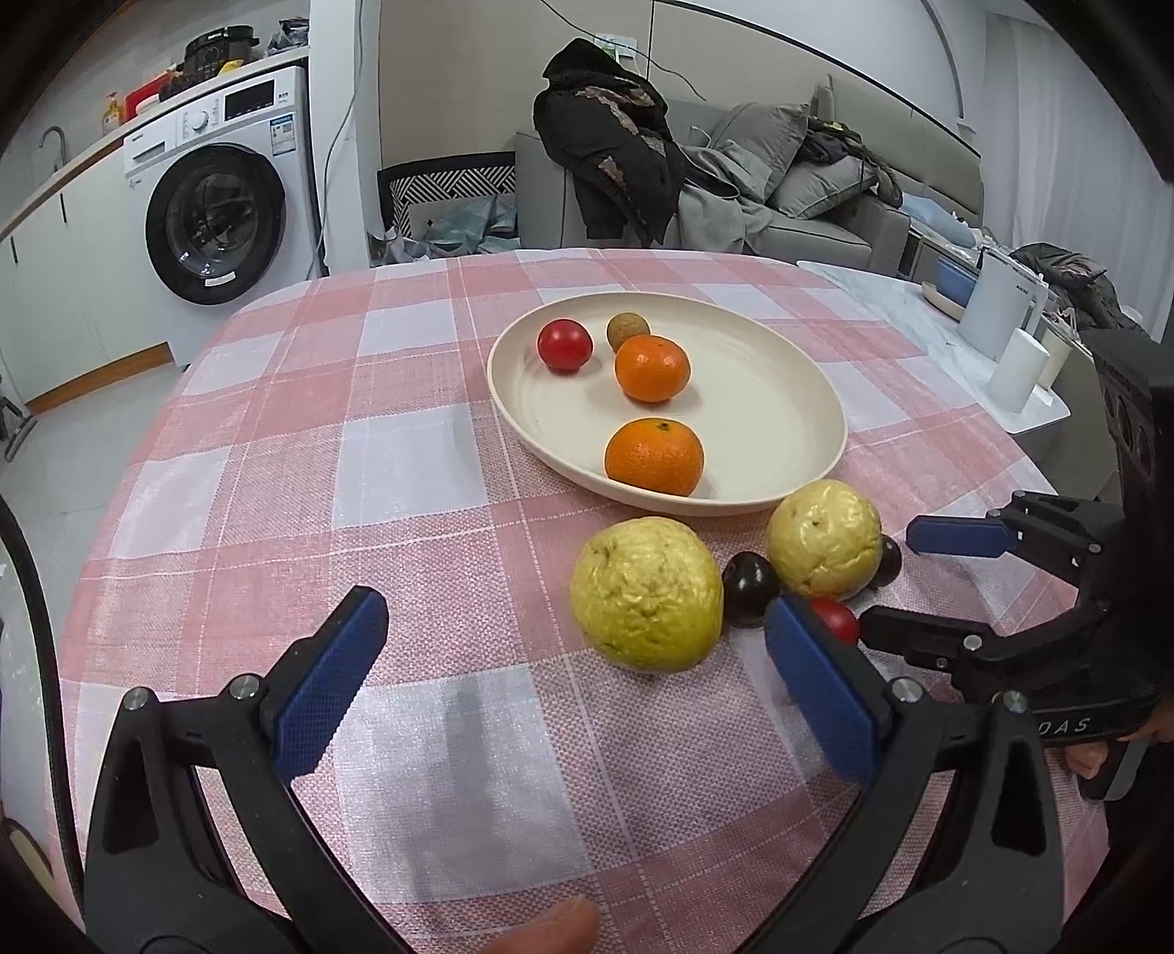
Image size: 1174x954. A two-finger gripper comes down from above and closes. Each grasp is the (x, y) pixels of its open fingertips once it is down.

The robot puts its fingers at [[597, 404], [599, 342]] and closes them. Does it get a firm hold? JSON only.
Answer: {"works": false, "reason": "slips"}

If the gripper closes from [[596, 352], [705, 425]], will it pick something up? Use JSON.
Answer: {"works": false, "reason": "blocked"}

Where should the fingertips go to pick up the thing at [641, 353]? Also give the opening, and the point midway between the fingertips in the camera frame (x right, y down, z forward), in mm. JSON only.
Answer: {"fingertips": [[610, 363], [694, 419]], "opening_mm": 64, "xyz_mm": [42, -39, 247]}

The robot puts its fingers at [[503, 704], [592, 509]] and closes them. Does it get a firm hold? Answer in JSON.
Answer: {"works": false, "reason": "slips"}

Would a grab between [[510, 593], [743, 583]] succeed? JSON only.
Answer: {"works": true}

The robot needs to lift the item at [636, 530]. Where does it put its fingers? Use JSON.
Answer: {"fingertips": [[539, 580], [740, 652]]}

